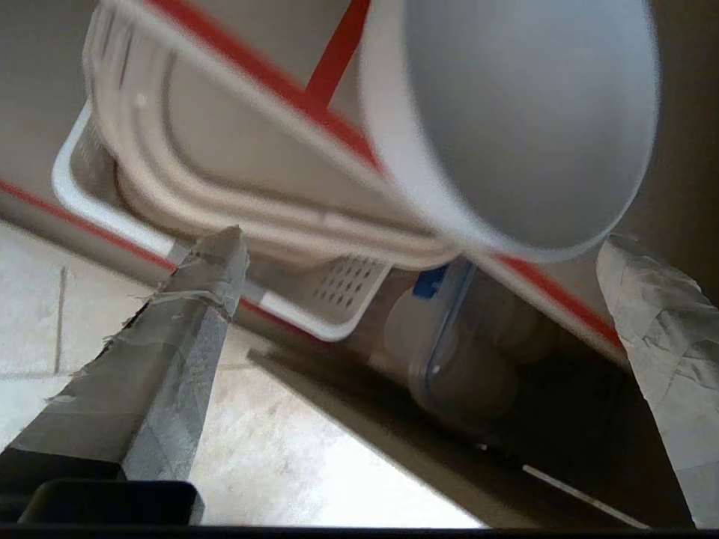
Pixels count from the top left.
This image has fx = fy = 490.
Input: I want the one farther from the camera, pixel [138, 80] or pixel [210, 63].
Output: pixel [138, 80]
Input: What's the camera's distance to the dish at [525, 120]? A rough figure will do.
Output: 7 inches
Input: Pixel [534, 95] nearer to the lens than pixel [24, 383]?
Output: yes
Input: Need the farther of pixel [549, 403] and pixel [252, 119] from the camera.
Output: pixel [549, 403]
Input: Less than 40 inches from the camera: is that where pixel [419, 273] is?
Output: yes
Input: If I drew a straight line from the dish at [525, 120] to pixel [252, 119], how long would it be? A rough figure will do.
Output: 6 inches
